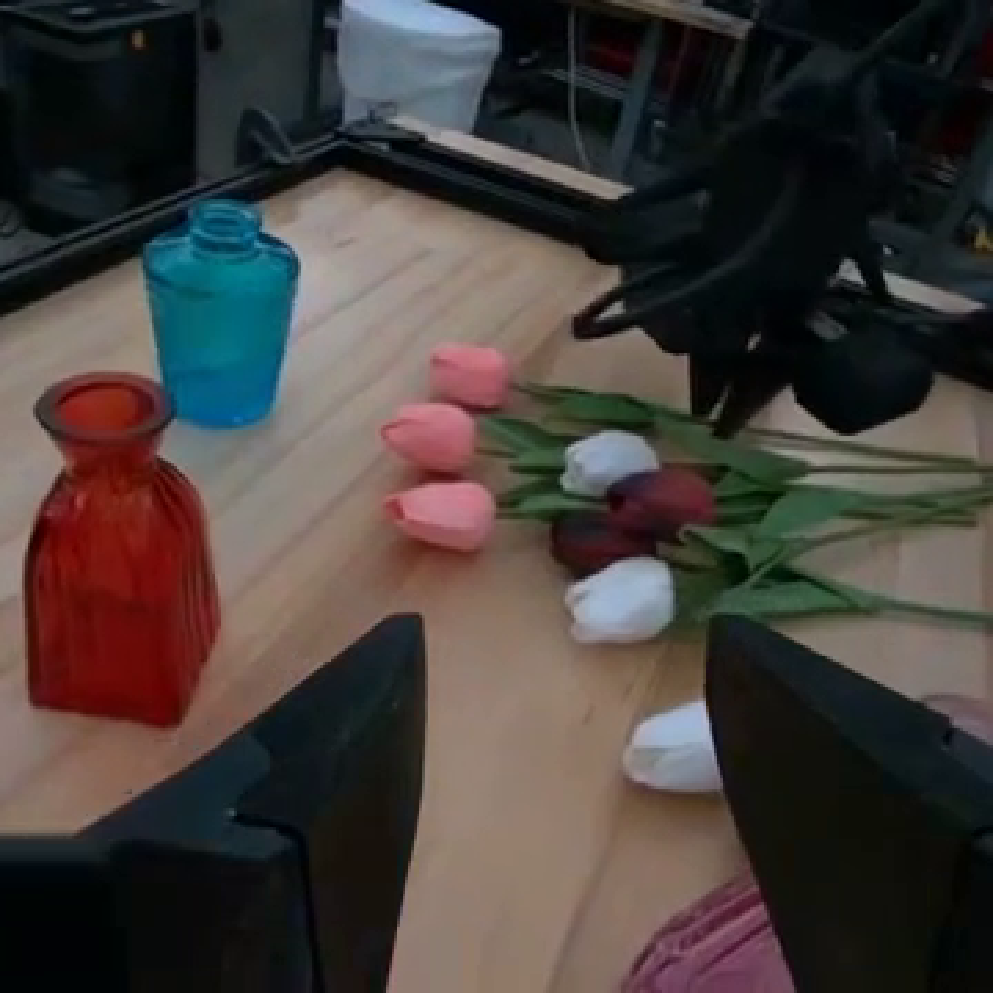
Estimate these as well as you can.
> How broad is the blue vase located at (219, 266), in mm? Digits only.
62
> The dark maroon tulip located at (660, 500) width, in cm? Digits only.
4.5
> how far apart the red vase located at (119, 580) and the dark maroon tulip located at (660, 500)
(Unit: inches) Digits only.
8.5
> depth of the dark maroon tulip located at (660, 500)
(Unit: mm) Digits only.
379
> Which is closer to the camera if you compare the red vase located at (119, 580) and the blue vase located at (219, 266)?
red vase
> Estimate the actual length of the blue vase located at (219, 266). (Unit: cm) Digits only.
10.5
